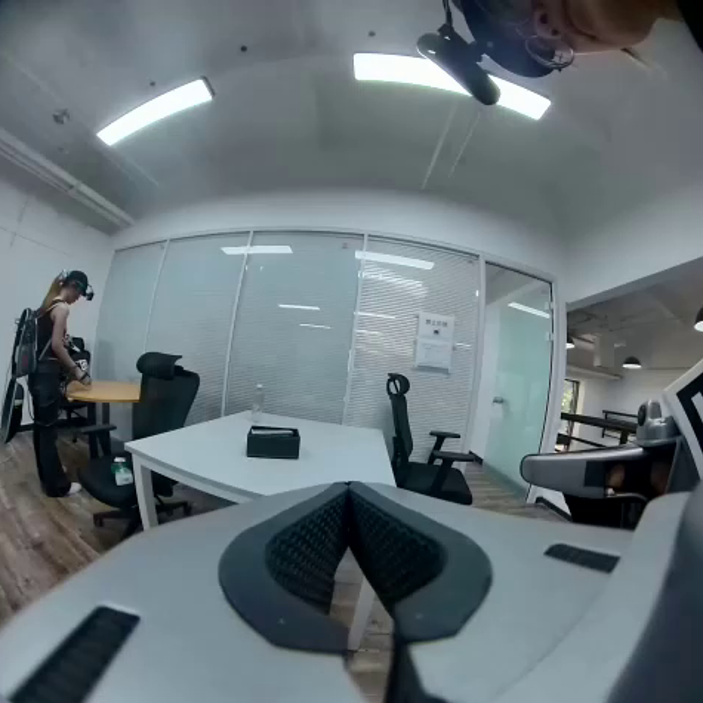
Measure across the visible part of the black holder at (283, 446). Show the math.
Real span ≈ 19.6 cm
Edge pixels: (247, 442), (299, 442)
Span in pixels = 299 - 247 = 52 px
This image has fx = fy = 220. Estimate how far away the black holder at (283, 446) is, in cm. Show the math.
Distance = focal length * real span / span in pixels = 220 * 19.6 / 52 = 82.9 cm
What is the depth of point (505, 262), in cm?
171.7
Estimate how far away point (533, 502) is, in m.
1.695
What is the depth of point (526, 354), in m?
1.761
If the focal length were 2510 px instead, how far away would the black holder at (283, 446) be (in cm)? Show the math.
Distance = focal length * real span / span in pixels = 2510 * 19.6 / 52 = 946.1 cm
